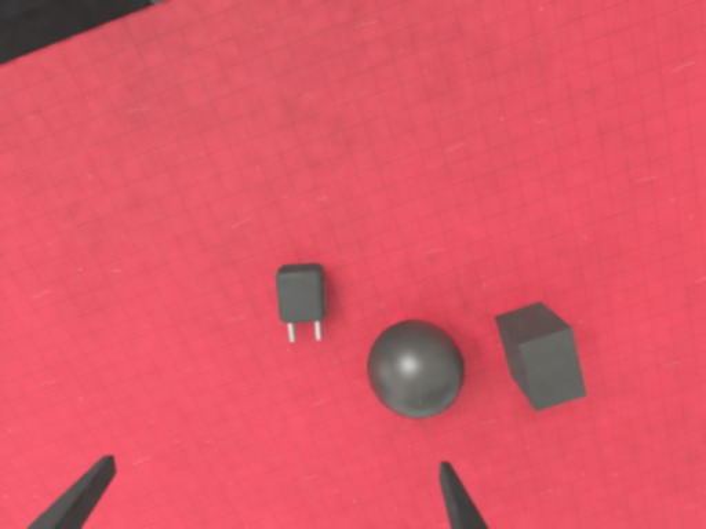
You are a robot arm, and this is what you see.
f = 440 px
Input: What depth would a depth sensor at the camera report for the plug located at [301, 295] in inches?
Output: 11.4 in
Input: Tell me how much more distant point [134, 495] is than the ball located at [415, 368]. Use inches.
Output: 3.7 in
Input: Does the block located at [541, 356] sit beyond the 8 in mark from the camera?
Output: Yes
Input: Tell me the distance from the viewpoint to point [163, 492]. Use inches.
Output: 14.3 in
